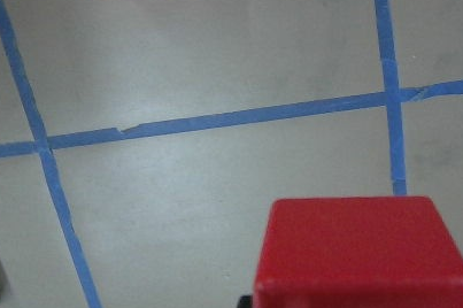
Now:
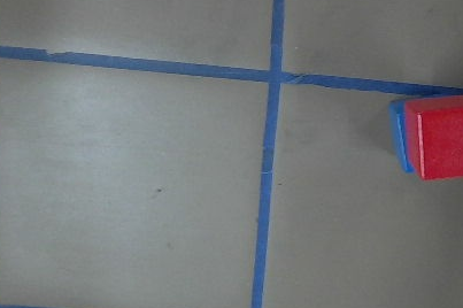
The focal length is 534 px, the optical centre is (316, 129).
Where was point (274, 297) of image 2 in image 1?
out of view
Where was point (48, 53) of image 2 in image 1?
[120, 130]
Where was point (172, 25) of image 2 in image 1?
[257, 65]
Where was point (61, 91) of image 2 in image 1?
[145, 169]
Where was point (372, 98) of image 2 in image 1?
out of view
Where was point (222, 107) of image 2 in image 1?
[335, 146]
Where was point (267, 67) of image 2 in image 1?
[381, 87]
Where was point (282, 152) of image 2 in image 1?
[416, 181]
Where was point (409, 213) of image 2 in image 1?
out of view
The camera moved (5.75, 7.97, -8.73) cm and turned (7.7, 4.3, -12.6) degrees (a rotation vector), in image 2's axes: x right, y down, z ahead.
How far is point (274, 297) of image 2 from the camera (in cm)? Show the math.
In image 1: out of view, so can't triangulate
Depth by eye ≈ 49.3 cm
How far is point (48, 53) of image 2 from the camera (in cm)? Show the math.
In image 1: (120, 130)
Lens distortion: small
Without the rotation = (120, 130) rotated by (-7.7, -4.3, 12.6) degrees = (69, 154)
Parallax in y = 154 - 53 = 101 px
Pixels from centre = 154 - 129 = 25 px
Depth = (focal length * move down - pixels from centre * move ahead) / parallax = (534 * 7.97 - 25 * (-8.73)) / 101 = (4255.98 - (-218.25)) / 101 = 4474.23 / 101 = 44.3 cm
